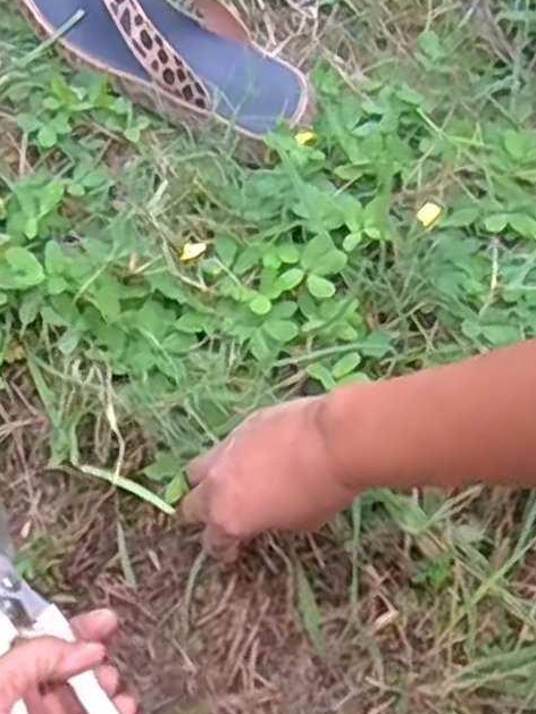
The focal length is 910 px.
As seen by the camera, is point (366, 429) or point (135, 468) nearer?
point (366, 429)

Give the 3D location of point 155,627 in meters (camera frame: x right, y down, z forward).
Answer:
(-0.074, 0.176, 0.599)

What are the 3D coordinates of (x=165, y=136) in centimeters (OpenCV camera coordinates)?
(-7.7, -16.5, 67.5)

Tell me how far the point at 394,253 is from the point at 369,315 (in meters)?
0.061

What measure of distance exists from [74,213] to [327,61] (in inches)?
9.32

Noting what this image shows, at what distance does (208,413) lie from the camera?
56.2 cm

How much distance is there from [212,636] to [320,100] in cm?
39.9

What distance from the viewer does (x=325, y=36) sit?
2.400 feet

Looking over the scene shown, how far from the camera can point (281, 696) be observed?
0.595 m

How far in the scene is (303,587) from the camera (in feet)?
1.910

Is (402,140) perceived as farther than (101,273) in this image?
Yes

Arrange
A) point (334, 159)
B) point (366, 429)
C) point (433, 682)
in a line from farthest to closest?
point (334, 159), point (433, 682), point (366, 429)

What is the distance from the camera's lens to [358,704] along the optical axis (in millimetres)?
594

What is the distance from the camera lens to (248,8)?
2.323ft

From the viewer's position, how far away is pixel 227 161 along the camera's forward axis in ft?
2.135

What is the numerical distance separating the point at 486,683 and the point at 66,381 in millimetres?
324

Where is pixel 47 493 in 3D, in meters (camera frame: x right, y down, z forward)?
(-0.150, 0.092, 0.618)

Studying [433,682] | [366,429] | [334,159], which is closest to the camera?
[366,429]

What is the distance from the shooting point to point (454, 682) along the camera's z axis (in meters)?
0.573

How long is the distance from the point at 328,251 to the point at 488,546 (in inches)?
8.93

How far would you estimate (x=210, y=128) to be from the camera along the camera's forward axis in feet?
2.165

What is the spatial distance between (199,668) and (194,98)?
0.394 metres

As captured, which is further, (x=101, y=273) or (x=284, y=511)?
(x=101, y=273)
